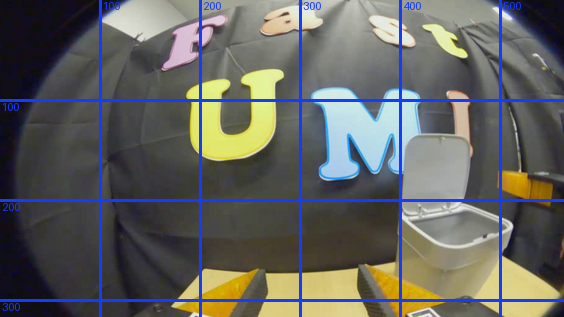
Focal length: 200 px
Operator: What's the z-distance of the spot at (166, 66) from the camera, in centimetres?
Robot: 62.9 centimeters
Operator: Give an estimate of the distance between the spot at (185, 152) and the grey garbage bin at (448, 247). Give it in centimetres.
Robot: 74.5 centimeters
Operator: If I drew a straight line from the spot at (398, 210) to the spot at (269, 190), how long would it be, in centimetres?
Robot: 40.9 centimeters
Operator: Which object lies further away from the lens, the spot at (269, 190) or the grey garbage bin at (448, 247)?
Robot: the spot at (269, 190)
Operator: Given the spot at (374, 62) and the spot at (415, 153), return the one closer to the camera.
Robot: the spot at (415, 153)
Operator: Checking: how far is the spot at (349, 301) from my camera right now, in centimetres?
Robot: 37.8 centimeters
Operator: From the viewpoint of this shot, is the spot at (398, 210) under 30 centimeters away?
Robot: no
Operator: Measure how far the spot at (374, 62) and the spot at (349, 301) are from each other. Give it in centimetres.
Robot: 83.3 centimeters
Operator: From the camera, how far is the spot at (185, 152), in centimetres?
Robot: 61.3 centimeters
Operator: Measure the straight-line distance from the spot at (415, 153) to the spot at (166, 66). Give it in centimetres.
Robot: 93.1 centimeters
